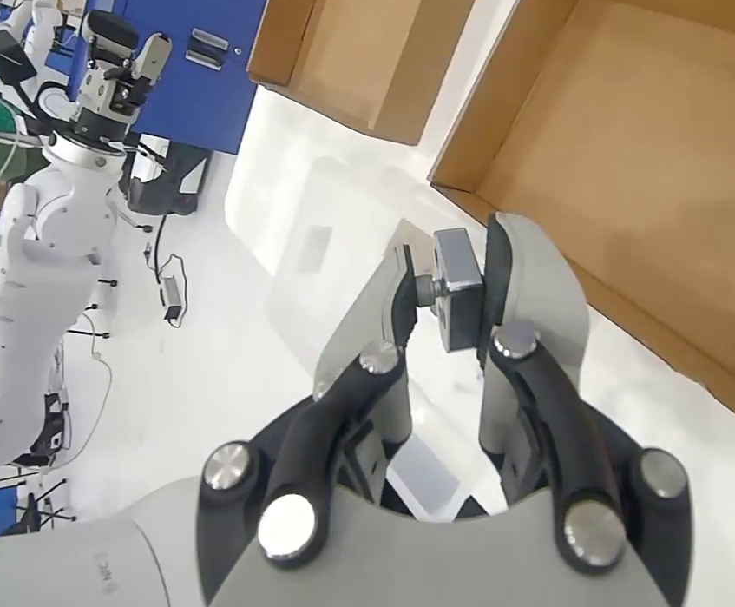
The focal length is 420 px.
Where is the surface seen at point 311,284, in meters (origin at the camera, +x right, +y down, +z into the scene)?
(-0.057, -0.022, 0.498)

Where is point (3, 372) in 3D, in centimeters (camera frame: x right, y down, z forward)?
(-41.2, 7.9, 52.5)

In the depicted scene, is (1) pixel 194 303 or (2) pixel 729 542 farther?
(1) pixel 194 303

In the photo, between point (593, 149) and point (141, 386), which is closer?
point (593, 149)

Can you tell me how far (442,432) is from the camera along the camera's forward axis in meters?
0.423

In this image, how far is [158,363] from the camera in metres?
3.028

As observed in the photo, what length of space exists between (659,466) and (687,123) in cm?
30.0

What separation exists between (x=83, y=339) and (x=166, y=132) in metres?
3.718

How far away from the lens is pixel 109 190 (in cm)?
50.7

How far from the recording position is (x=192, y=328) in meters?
2.689

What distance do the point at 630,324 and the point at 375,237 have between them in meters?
0.306

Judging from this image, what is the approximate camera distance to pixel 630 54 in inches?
10.68

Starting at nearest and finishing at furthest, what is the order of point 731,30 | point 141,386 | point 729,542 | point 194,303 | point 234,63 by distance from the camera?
point 731,30, point 729,542, point 234,63, point 194,303, point 141,386

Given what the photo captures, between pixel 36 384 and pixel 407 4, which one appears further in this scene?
pixel 36 384

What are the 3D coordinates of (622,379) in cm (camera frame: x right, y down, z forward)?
(19.7, 5.9, 29.7)

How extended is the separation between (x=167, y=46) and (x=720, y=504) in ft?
2.114

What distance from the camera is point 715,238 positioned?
242 mm

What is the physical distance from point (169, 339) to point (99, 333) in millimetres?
1457

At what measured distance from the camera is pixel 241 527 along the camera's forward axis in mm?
72

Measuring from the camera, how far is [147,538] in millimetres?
433

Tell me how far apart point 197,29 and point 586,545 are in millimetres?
1597

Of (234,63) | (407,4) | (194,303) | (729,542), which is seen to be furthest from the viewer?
(194,303)

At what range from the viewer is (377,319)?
10.2 centimetres
